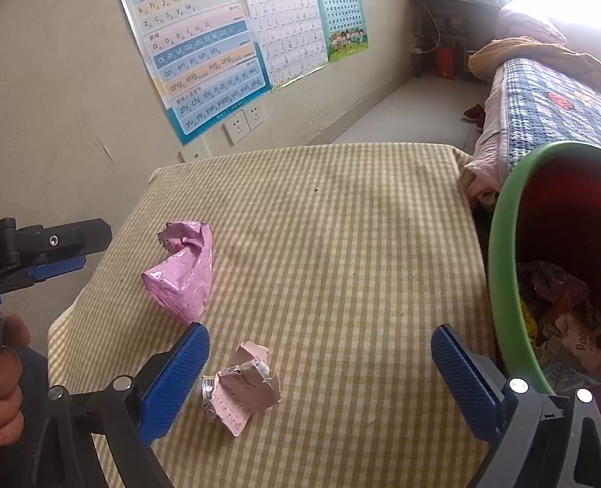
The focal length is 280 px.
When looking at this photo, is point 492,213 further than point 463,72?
No

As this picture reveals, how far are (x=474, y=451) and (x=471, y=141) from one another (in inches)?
53.83

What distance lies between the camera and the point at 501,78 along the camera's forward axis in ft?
2.040

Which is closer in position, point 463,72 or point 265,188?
point 265,188

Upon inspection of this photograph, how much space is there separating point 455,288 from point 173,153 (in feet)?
2.523

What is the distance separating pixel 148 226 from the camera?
0.399 meters

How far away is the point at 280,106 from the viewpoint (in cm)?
96.1

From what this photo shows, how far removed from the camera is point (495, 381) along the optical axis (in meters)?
0.062

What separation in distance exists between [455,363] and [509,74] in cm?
96.8

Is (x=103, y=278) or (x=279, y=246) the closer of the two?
(x=279, y=246)

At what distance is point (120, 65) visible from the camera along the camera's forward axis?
0.468 meters

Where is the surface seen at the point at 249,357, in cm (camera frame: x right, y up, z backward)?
(-4.1, -8.7, -19.9)

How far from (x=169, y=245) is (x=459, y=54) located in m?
2.421

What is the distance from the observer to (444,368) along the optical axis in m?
0.090

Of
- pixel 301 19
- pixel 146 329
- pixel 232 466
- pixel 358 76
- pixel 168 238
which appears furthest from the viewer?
pixel 358 76

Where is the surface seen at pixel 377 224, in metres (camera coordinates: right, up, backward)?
(0.085, 0.022, -0.296)

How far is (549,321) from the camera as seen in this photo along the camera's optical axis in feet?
0.695

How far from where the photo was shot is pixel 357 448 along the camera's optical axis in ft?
0.524

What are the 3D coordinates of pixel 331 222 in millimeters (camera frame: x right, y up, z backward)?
(35, 25, -312)

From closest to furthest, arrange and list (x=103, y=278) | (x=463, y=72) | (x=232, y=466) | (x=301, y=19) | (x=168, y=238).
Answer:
1. (x=232, y=466)
2. (x=168, y=238)
3. (x=103, y=278)
4. (x=301, y=19)
5. (x=463, y=72)

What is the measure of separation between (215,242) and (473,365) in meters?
0.312

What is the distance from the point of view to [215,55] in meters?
0.665

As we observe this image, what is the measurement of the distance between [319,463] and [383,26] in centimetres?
191.7
